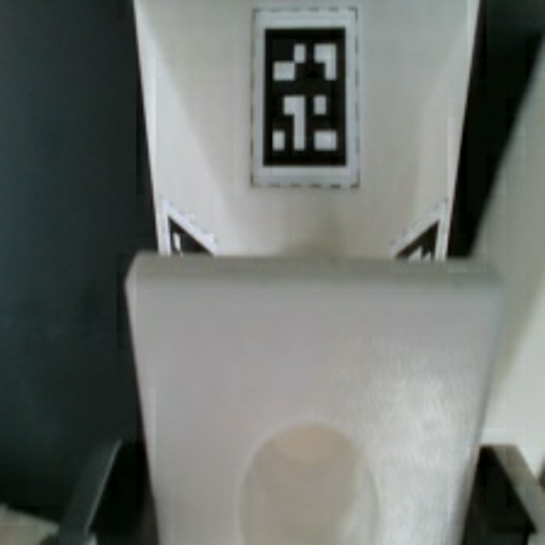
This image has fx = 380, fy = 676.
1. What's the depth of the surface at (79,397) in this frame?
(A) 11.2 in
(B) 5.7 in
(B)
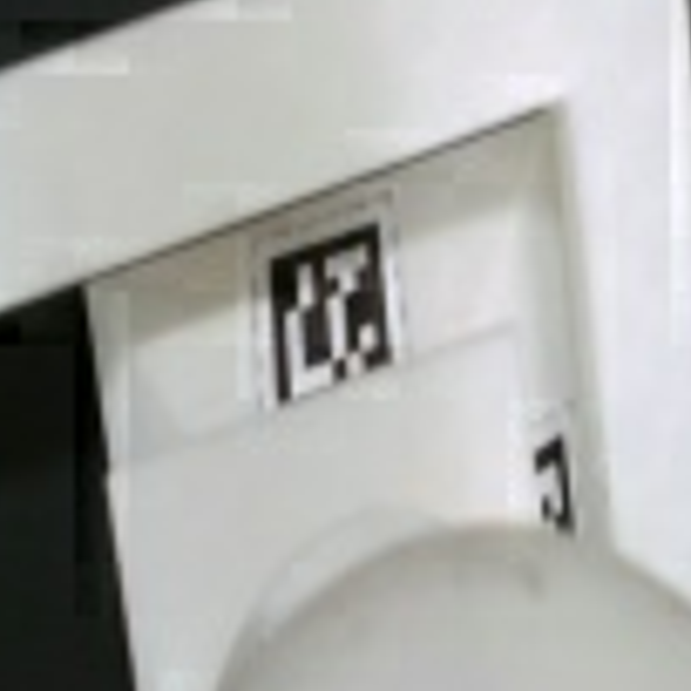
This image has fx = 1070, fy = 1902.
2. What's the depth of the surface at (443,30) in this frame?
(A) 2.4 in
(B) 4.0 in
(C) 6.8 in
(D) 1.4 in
(C)
